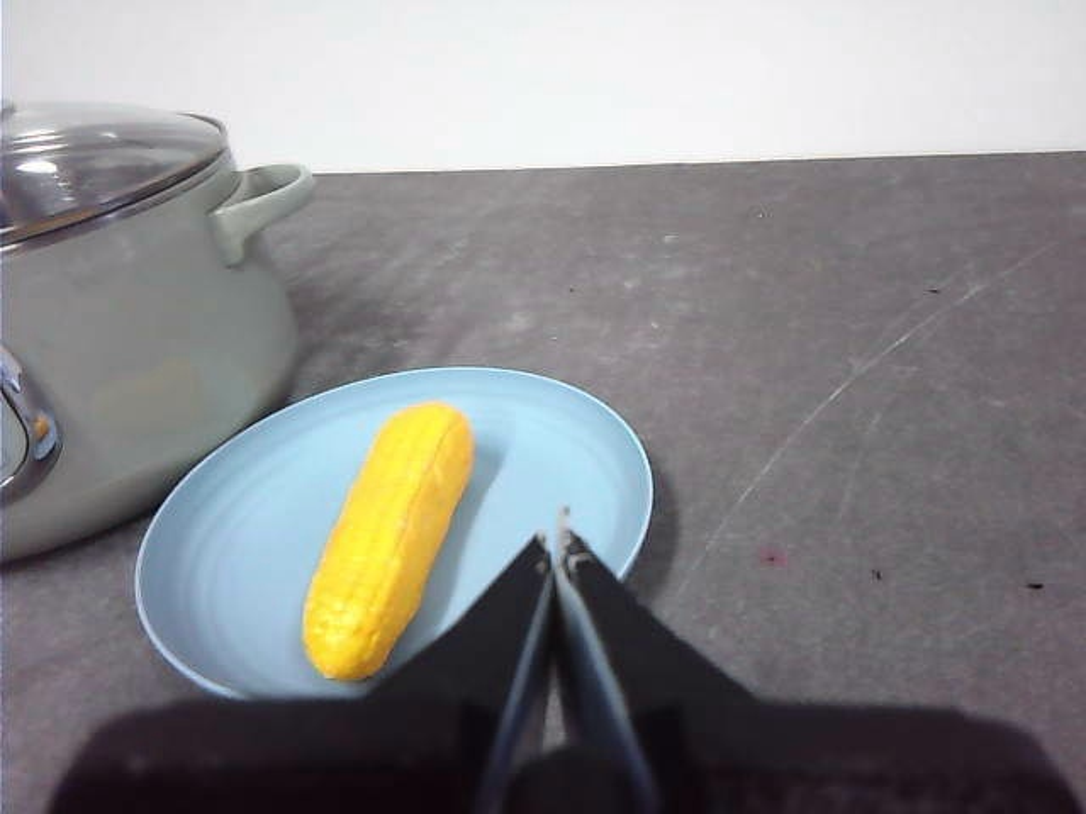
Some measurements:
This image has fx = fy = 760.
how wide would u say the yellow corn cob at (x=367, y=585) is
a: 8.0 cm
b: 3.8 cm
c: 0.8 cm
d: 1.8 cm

b

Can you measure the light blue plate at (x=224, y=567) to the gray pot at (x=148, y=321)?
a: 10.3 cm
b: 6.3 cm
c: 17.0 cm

a

